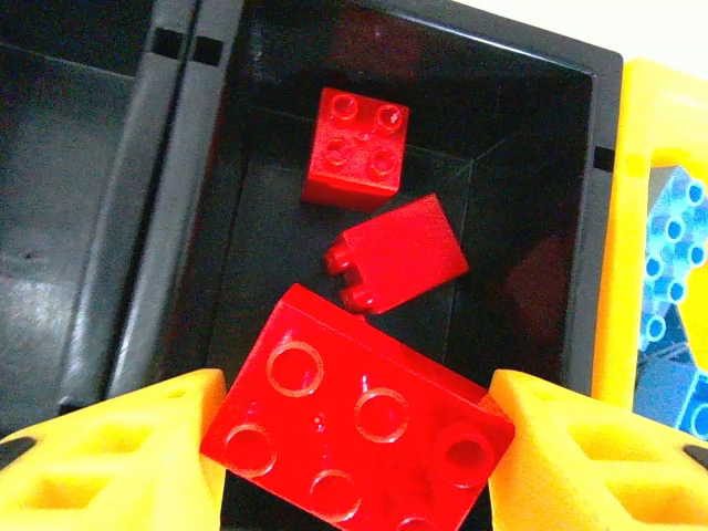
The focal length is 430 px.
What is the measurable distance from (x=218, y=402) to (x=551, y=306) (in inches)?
3.73

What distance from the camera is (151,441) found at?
65mm

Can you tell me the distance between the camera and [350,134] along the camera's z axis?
0.15 meters

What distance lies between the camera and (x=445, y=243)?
6.25 inches

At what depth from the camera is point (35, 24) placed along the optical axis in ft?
0.50

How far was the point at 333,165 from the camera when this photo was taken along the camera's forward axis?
0.476 feet

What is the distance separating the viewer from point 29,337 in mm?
160

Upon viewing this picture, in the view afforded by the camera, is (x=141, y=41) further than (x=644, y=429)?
Yes

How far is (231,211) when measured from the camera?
0.16m

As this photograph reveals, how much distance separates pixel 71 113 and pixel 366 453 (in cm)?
17.5

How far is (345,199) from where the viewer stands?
0.17 metres

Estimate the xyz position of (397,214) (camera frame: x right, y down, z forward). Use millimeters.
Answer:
(16, -18, 157)

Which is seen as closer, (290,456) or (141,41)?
(290,456)

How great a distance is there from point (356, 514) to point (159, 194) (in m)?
0.08

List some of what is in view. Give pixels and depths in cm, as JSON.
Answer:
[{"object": "red brick", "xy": [365, 425], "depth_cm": 7.6}]

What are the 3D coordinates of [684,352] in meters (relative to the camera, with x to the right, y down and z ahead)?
(0.136, 0.036, 0.175)

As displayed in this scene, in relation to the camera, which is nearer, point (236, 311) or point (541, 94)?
point (541, 94)

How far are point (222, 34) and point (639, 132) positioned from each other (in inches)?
4.71
